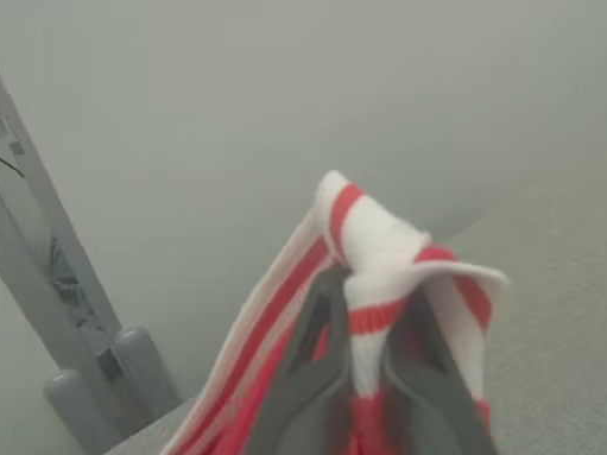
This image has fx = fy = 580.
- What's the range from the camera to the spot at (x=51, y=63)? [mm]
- roughly 498 millimeters
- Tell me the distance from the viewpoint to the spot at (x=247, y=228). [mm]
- roughly 684 millimeters
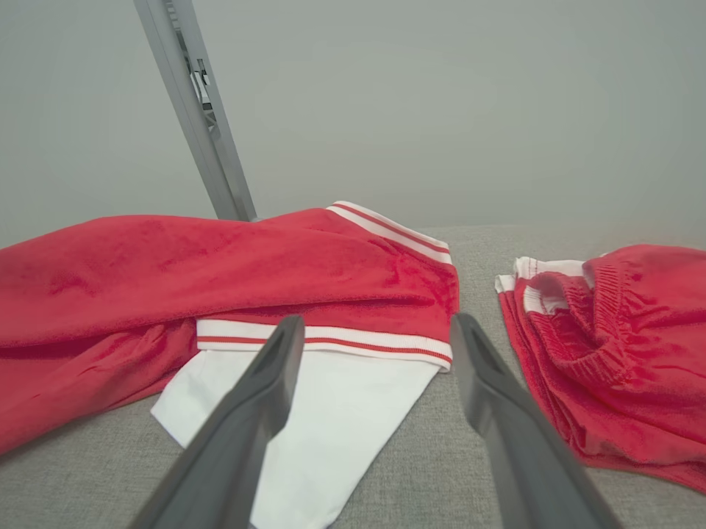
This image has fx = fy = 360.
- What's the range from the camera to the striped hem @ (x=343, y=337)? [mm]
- roughly 229 millimeters
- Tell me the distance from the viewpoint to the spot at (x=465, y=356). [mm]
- roughly 91 millimeters
